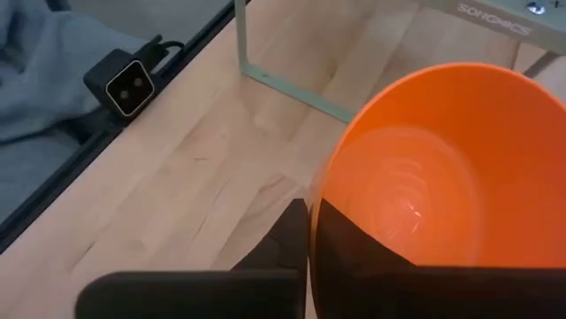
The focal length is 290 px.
[request] How far is the point at (191, 234) away from the point at (87, 281) (centimetres)? Answer in JSON.
[reply] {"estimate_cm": 8.6}
[request] Compute the depth of the point at (234, 178) in camera coordinates. (in centimetres) Answer in JSON.
[reply] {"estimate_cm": 27.3}
[request] nearer the camera? the point at (191, 234) or the point at (493, 206)
Answer in JSON.
[reply] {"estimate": "point at (493, 206)"}
[request] What is the depth value of the point at (87, 281) (centimetres)? Answer in JSON.
[reply] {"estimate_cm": 22.8}
[request] Of the two, the point at (142, 56) and the point at (380, 153), which is closest to the camera? Answer in JSON.
[reply] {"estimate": "point at (380, 153)"}
